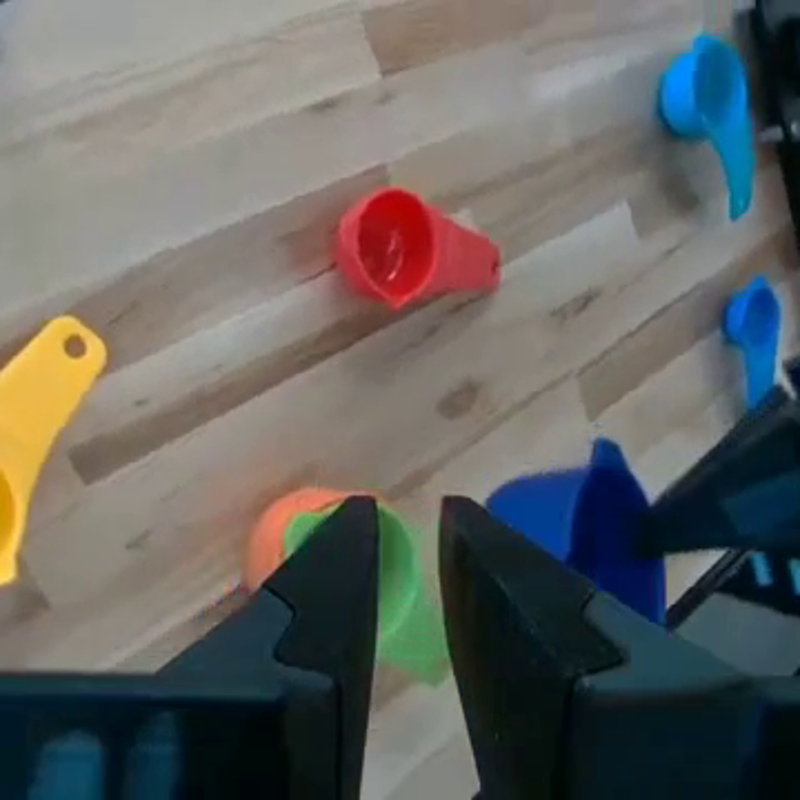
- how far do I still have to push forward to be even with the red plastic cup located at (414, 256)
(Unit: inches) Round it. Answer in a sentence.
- Along the gripper's pointing direction, the red plastic cup located at (414, 256) lies ahead of the fingertips by 13 in.
